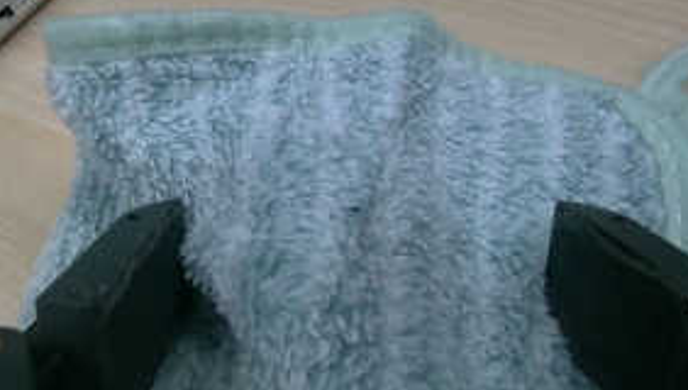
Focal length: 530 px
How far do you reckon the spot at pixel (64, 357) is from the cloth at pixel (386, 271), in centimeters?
5.1cm.
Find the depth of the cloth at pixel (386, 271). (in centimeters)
9.1cm.
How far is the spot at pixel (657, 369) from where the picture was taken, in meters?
0.071m.
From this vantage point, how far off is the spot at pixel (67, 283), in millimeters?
65mm.
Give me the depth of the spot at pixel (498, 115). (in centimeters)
13.0cm.
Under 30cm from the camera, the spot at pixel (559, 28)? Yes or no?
Yes.
